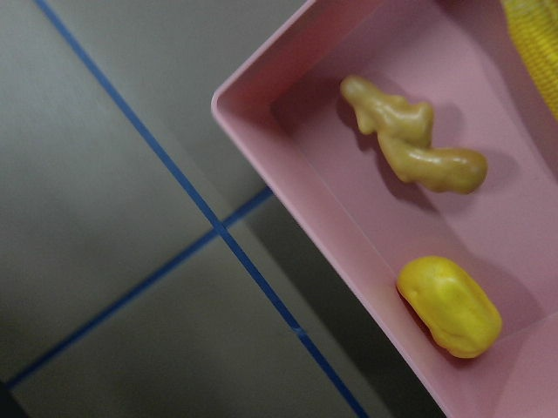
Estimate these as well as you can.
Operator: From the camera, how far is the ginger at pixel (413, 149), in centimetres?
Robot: Close to 32.6 cm.
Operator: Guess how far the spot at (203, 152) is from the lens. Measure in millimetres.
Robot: It's roughly 400 mm from the lens.
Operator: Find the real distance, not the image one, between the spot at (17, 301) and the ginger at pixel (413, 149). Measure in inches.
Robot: Looks like 19.7 in.
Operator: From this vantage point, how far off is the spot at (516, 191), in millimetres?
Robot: I'd say 336 mm.
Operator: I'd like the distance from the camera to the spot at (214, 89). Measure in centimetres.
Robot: 38.3 cm, roughly.
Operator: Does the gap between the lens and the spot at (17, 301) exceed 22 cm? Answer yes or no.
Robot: yes
